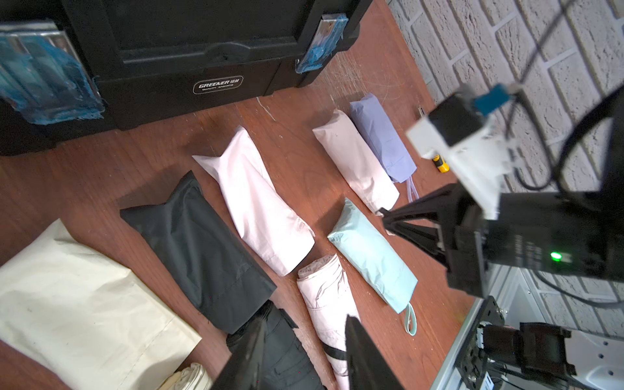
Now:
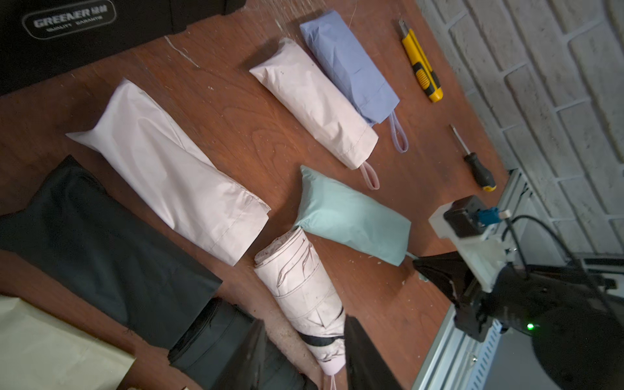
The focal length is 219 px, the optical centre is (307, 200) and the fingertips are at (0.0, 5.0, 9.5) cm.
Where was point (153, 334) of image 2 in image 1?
[219, 319]
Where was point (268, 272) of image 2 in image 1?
[311, 285]
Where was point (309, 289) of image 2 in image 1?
[340, 307]
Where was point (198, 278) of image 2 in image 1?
[262, 279]
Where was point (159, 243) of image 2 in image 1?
[238, 246]
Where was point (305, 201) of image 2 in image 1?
[343, 221]
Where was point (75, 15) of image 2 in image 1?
[221, 83]
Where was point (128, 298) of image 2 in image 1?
[205, 286]
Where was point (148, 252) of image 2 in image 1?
[231, 252]
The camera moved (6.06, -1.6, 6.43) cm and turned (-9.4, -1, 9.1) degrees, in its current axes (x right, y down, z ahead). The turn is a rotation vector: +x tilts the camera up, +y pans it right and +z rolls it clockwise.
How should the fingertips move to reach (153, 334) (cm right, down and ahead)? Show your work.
Same point in image 1: (219, 319)
Lens distortion: small
Corrected for the turn = (219, 319) rotated by (9.4, 1, -9.1) degrees = (245, 286)
Disparity in x = 245 - 153 = 92 px
Pixels from centre = 245 - 307 = -62 px
Depth = (focal length * move right - pixels from centre * move ahead) / disparity = (219 * 6.06 - (-62) * 6.43) / 92 = (1327.14 - (-398.66)) / 92 = 1725.8 / 92 = 18.8 cm
Right of the camera ~ -13.2 cm
Down from the camera ~ 10.8 cm
From the fingertips = (right, down, depth) - fingertips = (-13.2, 10.8, 18.8) - (0.0, 5.0, 9.5) = (-13.2, 5.8, 9.3) cm
Between the fingers? no
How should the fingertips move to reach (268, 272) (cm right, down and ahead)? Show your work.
Same point in image 1: (311, 285)
Lens distortion: small
Corrected for the turn = (311, 285) rotated by (9.4, 1, -9.1) degrees = (325, 244)
Disparity in x = 325 - 268 = 57 px
Pixels from centre = 325 - 307 = 18 px
Depth = (focal length * move right - pixels from centre * move ahead) / disparity = (219 * 6.06 - 18 * 6.43) / 57 = (1327.14 - 115.74) / 57 = 1211.4 / 57 = 21.3 cm
Right of the camera ~ -3.7 cm
Down from the camera ~ 6.5 cm
From the fingertips = (right, down, depth) - fingertips = (-3.7, 6.5, 21.3) - (0.0, 5.0, 9.5) = (-3.7, 1.5, 11.8) cm
Between the fingers? no
